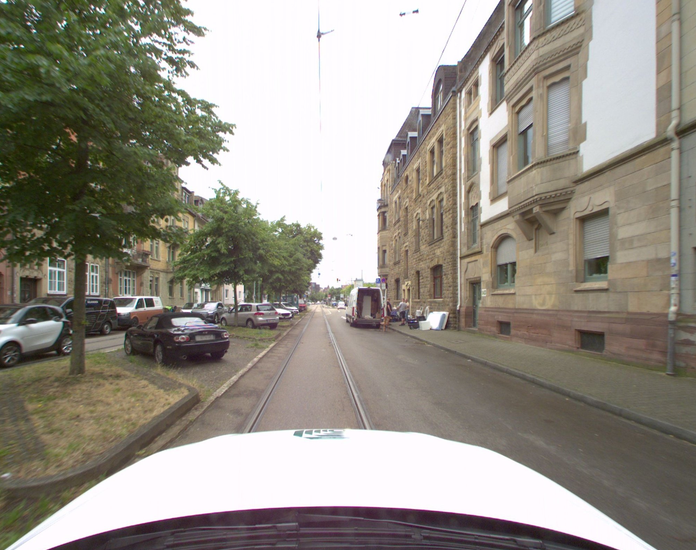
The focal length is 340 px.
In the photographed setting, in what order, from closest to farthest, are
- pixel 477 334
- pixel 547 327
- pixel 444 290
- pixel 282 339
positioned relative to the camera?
pixel 547 327
pixel 282 339
pixel 477 334
pixel 444 290

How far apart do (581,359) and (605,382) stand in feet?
8.10

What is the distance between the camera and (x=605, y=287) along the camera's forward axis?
8.81 meters

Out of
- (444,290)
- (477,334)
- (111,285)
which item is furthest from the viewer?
(111,285)

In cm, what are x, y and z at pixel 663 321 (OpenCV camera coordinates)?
(625, 95, 736)

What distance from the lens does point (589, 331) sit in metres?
9.21

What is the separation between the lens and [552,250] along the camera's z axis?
35.5 ft

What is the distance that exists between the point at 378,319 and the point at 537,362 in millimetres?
12923

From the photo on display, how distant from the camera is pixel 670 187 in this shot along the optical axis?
24.2 ft

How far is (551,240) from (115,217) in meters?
11.3

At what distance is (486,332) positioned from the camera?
14.4 metres

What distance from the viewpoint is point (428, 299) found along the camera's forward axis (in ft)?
69.7

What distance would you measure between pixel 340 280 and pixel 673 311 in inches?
2452

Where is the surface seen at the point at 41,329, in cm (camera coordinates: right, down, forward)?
(-831, 145, 827)

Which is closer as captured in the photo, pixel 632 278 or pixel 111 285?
pixel 632 278

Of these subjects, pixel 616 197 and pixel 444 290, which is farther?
pixel 444 290

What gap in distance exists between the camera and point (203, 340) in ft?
25.1

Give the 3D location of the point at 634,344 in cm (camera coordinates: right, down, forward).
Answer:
(621, 153, 795)

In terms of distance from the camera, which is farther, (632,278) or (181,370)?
(632,278)

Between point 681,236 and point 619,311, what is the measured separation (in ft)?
6.49

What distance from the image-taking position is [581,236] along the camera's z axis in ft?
32.5

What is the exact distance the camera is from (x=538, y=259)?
11.5 meters

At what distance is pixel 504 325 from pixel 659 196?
22.0 feet
